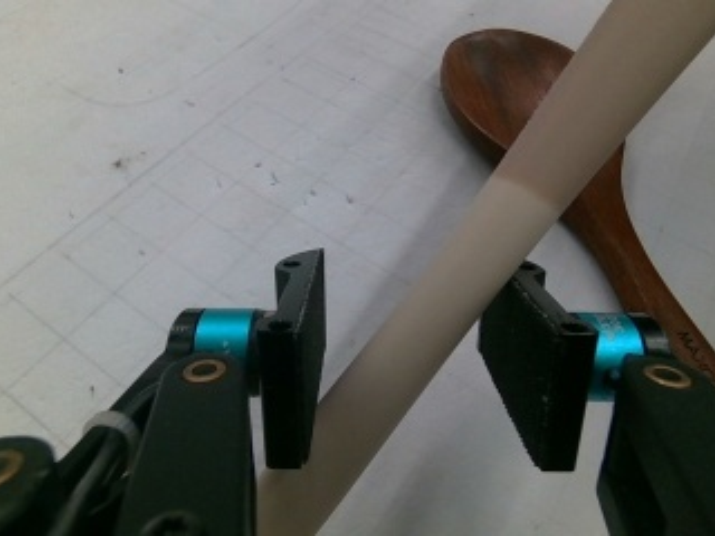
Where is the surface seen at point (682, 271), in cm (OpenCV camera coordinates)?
(12.0, 0.1, 17.7)

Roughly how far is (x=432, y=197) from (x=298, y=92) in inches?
3.15

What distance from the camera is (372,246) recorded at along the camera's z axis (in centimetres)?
17.3

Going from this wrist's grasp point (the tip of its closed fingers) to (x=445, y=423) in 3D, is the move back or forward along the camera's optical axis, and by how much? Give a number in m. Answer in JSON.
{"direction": "forward", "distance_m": 0.027}

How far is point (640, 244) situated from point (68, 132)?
0.717ft

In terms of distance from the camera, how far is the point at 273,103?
0.21 meters

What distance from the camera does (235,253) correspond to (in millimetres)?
167

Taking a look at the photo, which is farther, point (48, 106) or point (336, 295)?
point (48, 106)

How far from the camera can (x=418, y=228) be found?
17.9cm

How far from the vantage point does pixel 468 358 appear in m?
0.15

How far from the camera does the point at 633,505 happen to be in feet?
0.21

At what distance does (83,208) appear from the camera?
0.17 m

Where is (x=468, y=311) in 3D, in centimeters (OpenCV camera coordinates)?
(2.0, 0.8, 8.9)

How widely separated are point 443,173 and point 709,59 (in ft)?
0.59

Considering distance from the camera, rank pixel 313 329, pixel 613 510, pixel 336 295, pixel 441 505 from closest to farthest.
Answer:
1. pixel 613 510
2. pixel 313 329
3. pixel 441 505
4. pixel 336 295

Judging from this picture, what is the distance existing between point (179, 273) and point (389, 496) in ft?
0.31

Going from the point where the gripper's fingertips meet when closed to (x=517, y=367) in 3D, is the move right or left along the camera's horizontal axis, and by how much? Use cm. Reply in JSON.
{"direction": "right", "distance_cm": 1.9}

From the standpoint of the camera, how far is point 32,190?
0.577 ft

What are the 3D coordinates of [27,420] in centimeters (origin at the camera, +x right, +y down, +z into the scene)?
(-9.1, 4.2, 13.3)

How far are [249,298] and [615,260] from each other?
0.12 m

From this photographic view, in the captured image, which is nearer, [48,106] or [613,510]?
[613,510]

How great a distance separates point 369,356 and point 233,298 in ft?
0.26

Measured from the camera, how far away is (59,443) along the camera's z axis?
0.13 m

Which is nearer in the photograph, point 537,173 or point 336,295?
point 537,173

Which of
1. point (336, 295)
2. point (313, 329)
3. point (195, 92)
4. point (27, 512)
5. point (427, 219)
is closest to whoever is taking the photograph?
point (27, 512)

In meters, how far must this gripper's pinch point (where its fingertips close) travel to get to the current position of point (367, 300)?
0.05

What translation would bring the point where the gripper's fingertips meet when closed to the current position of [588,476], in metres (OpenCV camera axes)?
(0.055, 0.051, 0.022)
